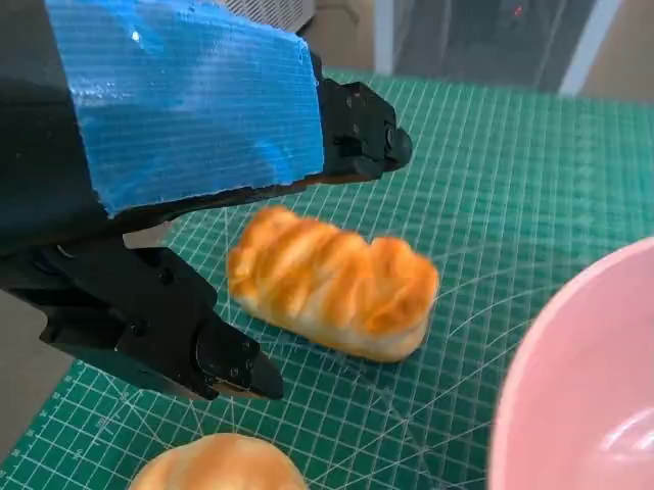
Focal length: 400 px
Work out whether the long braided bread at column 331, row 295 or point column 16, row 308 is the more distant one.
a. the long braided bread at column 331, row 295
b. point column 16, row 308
b.
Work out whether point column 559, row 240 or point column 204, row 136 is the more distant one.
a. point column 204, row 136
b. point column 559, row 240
b.
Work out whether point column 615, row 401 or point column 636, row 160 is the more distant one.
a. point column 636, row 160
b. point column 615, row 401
a.
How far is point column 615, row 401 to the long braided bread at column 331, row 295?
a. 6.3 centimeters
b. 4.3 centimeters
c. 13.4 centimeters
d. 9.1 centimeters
c.
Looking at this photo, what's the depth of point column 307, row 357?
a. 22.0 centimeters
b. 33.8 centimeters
a.
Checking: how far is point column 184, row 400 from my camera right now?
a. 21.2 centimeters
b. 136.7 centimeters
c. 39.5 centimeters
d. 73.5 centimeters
a.
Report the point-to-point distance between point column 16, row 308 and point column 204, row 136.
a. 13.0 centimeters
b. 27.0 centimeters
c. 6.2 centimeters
b.
